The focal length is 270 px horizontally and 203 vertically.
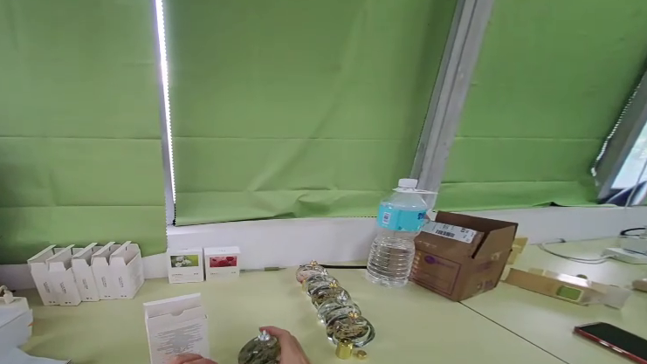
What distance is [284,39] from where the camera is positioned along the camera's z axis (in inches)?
26.24

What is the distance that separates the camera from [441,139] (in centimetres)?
87.4

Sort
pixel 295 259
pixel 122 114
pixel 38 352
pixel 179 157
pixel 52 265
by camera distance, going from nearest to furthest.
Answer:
pixel 38 352
pixel 52 265
pixel 122 114
pixel 179 157
pixel 295 259

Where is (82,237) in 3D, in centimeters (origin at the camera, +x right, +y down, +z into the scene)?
(-49.7, 14.9, 44.7)

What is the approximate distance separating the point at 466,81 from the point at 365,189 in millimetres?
411

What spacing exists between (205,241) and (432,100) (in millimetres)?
742

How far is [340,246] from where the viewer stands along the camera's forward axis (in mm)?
744

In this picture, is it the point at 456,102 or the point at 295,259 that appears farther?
the point at 456,102

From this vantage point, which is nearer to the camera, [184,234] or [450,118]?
[184,234]

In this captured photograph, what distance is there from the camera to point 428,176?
900mm

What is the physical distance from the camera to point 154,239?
51.1 cm

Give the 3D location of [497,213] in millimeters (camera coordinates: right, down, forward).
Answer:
(534, 144, 1086)

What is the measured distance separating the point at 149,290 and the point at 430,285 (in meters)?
0.616

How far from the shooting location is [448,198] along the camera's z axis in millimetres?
1037

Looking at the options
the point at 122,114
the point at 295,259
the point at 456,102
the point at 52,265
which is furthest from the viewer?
the point at 456,102

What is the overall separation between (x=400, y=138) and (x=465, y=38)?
11.81 inches

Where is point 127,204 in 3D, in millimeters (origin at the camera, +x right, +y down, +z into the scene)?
(-415, 59, 495)

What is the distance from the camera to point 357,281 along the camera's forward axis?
2.160ft

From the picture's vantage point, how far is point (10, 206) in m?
0.413

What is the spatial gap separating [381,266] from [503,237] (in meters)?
0.241

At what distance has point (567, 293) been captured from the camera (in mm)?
732

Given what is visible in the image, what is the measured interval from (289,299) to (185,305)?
10.29 inches
